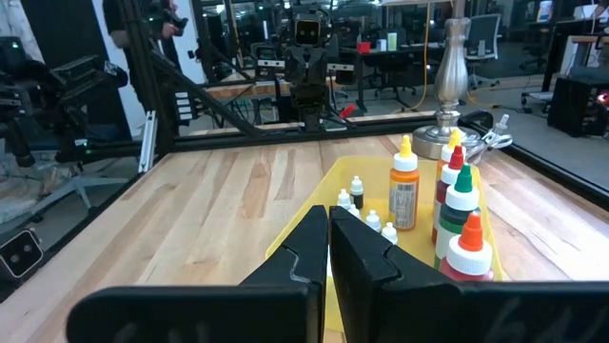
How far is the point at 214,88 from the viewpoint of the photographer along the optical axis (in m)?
1.770

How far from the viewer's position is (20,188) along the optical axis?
8.198ft

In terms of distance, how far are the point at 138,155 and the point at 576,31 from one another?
4870 mm

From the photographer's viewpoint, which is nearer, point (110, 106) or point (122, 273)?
point (122, 273)

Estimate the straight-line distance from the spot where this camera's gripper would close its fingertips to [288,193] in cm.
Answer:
40.8

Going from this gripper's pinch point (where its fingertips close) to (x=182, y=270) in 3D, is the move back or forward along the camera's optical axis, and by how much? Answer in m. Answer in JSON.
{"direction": "forward", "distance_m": 0.251}

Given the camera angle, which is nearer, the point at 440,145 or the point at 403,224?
the point at 403,224

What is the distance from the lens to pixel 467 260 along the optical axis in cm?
20.8

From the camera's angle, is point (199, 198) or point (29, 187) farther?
point (29, 187)

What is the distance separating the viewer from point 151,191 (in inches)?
22.19

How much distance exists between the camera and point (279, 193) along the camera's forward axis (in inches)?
20.41

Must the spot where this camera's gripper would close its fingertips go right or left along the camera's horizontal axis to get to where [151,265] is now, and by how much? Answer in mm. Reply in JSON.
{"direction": "left", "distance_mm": 193}

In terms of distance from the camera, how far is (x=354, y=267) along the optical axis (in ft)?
0.251

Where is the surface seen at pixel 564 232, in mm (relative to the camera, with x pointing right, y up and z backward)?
(311, -76, -362)

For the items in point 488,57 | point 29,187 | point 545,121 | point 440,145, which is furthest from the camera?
point 488,57

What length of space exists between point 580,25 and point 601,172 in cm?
240.0

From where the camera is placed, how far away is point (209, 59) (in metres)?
2.332

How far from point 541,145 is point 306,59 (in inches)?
123.01

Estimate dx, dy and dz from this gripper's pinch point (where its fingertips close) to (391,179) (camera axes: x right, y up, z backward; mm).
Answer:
(98, 6, -266)

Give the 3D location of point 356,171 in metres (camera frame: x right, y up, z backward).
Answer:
(0.079, -0.003, -0.454)

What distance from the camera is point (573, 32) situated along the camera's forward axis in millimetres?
3619

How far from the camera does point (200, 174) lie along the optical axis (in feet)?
2.040

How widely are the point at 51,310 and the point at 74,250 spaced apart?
0.113 meters

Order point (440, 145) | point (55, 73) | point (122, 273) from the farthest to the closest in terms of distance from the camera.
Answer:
1. point (55, 73)
2. point (440, 145)
3. point (122, 273)

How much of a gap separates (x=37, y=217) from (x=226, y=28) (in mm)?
2175

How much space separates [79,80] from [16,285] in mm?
565

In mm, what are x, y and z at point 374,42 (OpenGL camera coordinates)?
(965, 1695, -4123)
